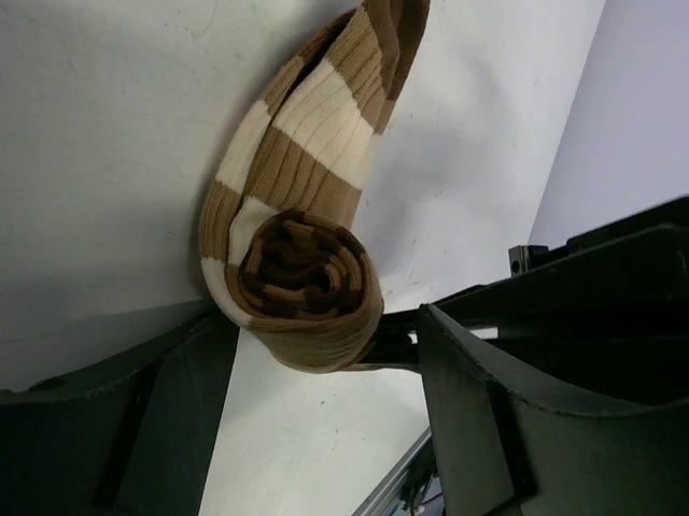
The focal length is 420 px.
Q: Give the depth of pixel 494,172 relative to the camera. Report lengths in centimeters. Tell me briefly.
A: About 39.0 cm from the camera.
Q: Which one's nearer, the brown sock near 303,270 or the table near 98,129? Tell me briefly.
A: Should be the table.
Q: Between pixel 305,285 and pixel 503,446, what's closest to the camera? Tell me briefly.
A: Pixel 503,446, I think.
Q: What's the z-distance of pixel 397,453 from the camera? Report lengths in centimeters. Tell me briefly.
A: Looks like 42.5 cm.
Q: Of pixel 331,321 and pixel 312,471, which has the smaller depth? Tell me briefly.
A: Pixel 331,321 sits closer.
